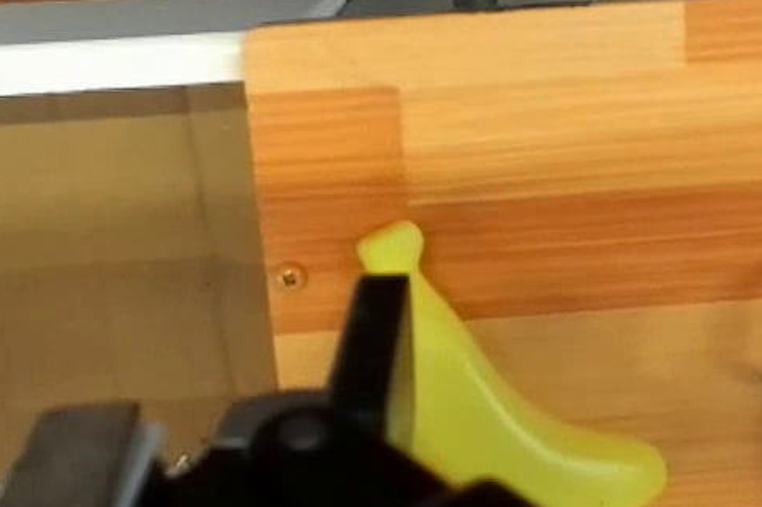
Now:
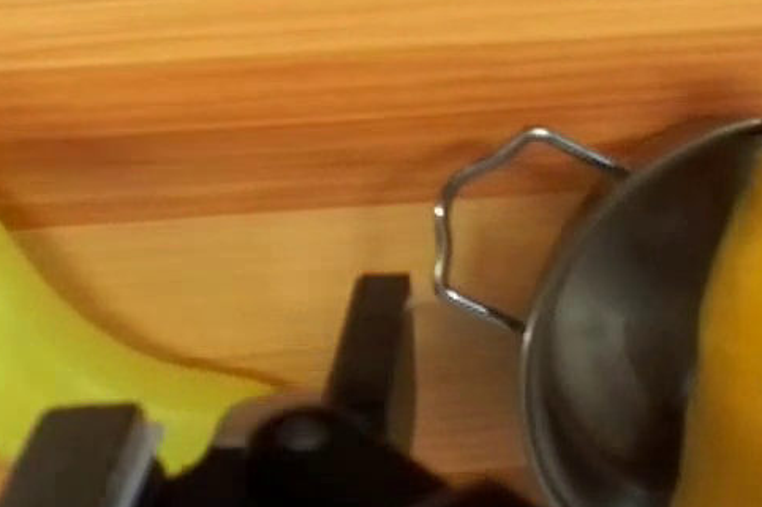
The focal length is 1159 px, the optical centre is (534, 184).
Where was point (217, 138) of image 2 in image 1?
[605, 250]
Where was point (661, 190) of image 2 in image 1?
out of view
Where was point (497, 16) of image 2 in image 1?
out of view
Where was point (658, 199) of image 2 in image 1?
out of view
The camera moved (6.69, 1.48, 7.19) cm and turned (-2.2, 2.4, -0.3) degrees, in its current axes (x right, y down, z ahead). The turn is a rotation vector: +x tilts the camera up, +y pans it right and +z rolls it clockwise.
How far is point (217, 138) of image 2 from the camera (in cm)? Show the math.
Match in image 1: (605, 250)
Lens distortion: small
Corrected for the turn = (605, 250) rotated by (2.2, -2.4, 0.3) degrees = (556, 206)
Disparity in x = 556 - 217 = 339 px
Pixels from centre = 556 - 534 = 22 px
Depth = (focal length × move right - pixels from centre × move ahead) / disparity = (1159 × 6.69 - 22 × 7.19) / 339 = (7753.71 - 158.18) / 339 = 7595.53 / 339 = 22.4 cm
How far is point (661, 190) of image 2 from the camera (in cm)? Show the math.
Match in image 1: out of view, so can't triangulate
Depth by eye ≈ 21.8 cm
